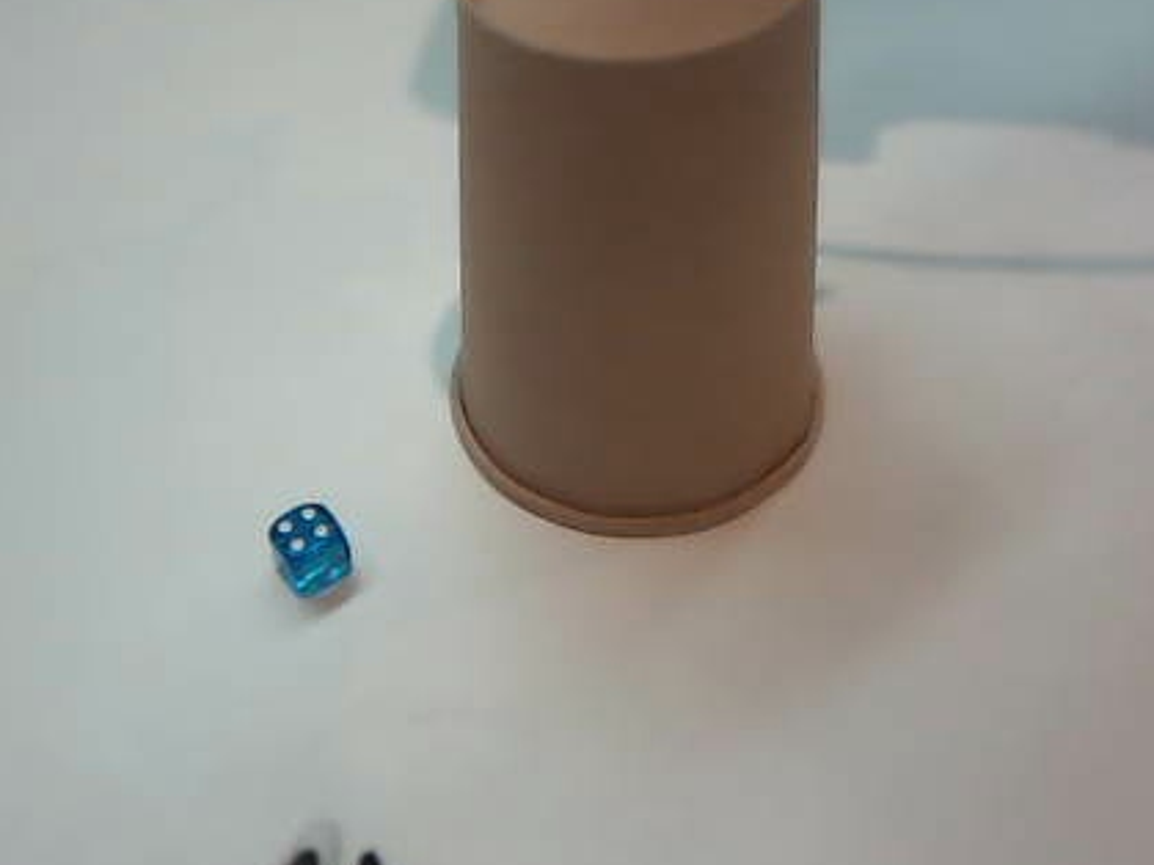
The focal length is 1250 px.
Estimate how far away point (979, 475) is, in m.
0.229
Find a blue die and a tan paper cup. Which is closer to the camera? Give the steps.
Blue die: pixel (309, 544), depth ≈ 21.9 cm
Tan paper cup: pixel (640, 6), depth ≈ 18.0 cm
Comparison: 18.0 < 21.9
Closer: tan paper cup
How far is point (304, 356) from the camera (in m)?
0.267
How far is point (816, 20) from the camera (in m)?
0.181
